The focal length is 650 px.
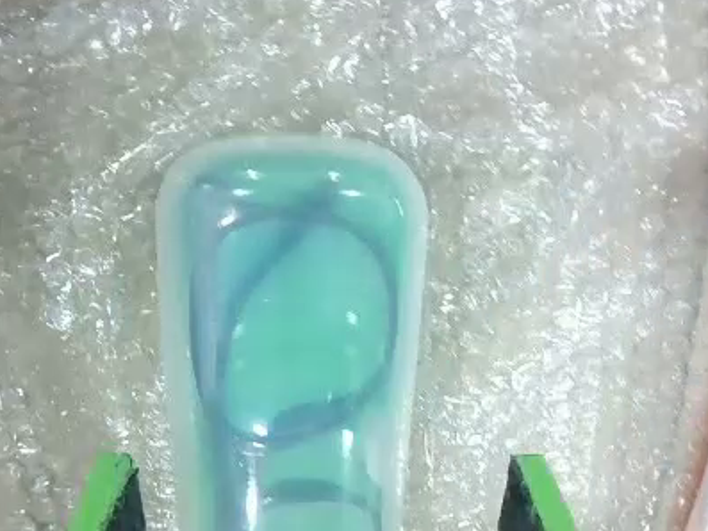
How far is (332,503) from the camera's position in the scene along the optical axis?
0.162m

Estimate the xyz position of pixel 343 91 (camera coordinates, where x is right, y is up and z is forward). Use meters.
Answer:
(-0.002, 0.041, 0.148)

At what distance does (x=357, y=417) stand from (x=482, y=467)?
0.047 m

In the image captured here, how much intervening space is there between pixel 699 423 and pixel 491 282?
0.275ft

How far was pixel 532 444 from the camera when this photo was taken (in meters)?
0.176

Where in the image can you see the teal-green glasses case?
(291, 408)

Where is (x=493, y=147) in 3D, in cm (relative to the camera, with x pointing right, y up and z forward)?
(3.4, 2.9, 15.3)

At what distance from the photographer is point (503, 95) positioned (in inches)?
5.88

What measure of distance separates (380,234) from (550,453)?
85 millimetres

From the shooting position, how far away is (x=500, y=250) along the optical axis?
160mm

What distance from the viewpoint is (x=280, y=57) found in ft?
0.478

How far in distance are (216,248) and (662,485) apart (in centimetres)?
15.3

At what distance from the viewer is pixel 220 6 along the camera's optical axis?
0.142 meters

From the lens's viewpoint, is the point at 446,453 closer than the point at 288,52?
No

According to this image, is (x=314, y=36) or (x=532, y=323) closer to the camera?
(x=314, y=36)

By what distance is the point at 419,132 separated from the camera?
152mm

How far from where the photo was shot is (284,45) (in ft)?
0.476

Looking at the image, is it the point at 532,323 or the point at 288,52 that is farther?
the point at 532,323
